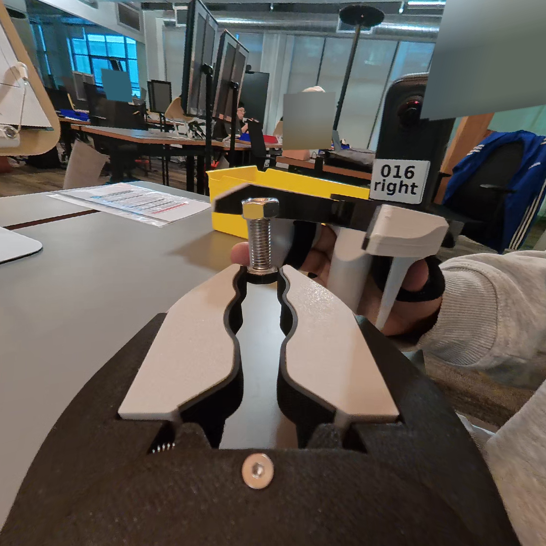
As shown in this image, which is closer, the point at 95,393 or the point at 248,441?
the point at 95,393

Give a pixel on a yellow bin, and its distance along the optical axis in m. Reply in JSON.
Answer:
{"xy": [288, 181], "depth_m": 0.616}

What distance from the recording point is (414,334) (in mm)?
229

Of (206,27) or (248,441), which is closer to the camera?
(248,441)

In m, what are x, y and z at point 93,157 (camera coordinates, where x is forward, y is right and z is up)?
(2.350, -1.580, 0.998)

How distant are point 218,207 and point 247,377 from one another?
0.15m

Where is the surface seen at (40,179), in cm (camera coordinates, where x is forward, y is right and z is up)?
(329.8, -292.0, 114.1)

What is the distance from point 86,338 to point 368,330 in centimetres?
24.4

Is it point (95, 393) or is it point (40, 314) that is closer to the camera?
point (95, 393)

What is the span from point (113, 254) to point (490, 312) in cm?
43.5

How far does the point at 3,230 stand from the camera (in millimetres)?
374

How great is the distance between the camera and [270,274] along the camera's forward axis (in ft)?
0.43

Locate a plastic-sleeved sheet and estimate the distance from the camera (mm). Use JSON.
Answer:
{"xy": [130, 202], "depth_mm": 597}

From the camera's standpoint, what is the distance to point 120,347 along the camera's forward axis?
0.22 metres

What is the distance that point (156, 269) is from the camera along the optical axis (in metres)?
0.35

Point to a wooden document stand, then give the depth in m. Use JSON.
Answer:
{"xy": [38, 142], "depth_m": 0.319}

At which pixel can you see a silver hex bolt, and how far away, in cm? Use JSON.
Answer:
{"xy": [259, 239], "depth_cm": 12.7}

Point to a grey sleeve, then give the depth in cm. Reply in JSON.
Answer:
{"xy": [495, 298], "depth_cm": 22.8}

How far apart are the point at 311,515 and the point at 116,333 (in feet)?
0.81

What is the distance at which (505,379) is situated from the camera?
0.833 feet

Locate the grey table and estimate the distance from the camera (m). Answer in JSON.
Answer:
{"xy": [82, 298], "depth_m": 0.274}

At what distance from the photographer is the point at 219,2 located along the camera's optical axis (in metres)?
4.89

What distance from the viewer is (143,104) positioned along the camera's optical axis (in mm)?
4049
